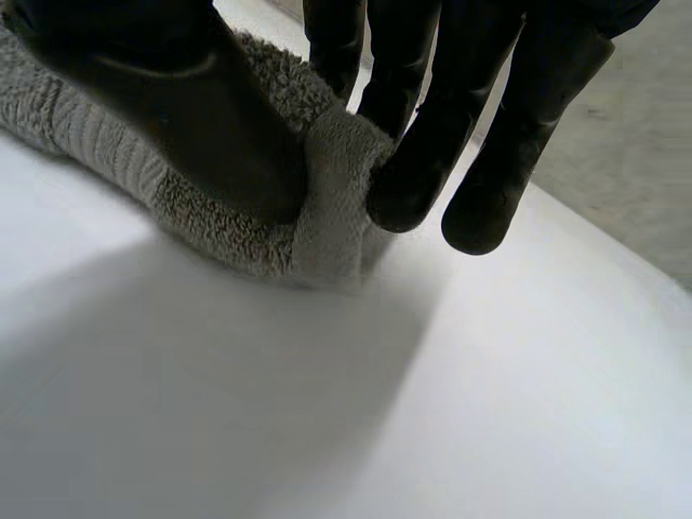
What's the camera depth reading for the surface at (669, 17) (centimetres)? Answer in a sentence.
The distance from the camera to the surface at (669, 17) comes out to 46.0 centimeters.
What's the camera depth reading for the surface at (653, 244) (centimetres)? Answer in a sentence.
The distance from the camera to the surface at (653, 244) comes out to 54.0 centimeters.
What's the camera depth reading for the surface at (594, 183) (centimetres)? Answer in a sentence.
The distance from the camera to the surface at (594, 183) comes out to 54.3 centimeters.
